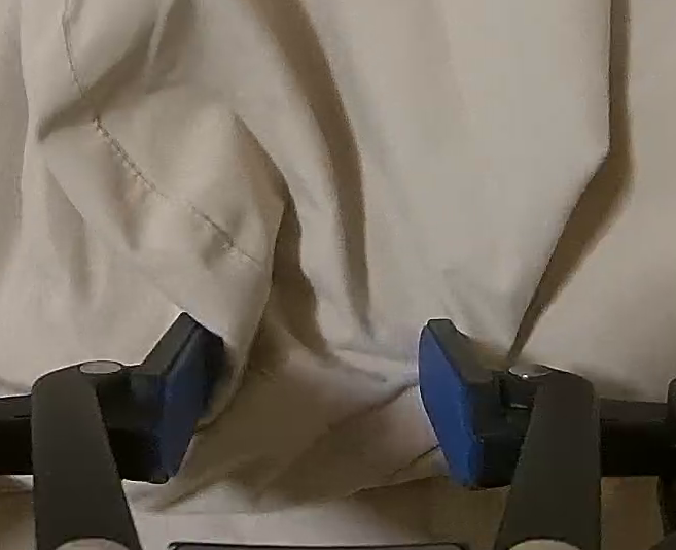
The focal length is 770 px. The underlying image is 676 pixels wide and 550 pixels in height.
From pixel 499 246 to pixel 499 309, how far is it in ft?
0.038

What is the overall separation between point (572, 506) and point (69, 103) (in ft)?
0.421

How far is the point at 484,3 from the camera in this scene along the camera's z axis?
5.64 inches

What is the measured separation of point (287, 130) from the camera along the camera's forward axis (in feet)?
0.494

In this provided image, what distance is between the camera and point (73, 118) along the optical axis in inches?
6.08

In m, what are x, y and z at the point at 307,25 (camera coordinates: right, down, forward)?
(-0.006, -0.052, 0.155)

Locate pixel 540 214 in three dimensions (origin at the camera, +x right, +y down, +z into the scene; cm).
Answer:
(3.7, -1.0, 13.6)

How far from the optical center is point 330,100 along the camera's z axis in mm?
153

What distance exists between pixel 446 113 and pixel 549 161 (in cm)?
2.3

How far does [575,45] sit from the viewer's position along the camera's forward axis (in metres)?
0.137

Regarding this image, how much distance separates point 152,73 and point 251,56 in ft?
0.072

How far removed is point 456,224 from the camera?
14.3cm

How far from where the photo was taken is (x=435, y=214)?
0.475 ft

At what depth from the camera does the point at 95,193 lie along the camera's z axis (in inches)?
6.08

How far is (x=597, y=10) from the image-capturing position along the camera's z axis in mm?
138

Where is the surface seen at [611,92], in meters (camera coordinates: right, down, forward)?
(0.054, -0.034, 0.141)
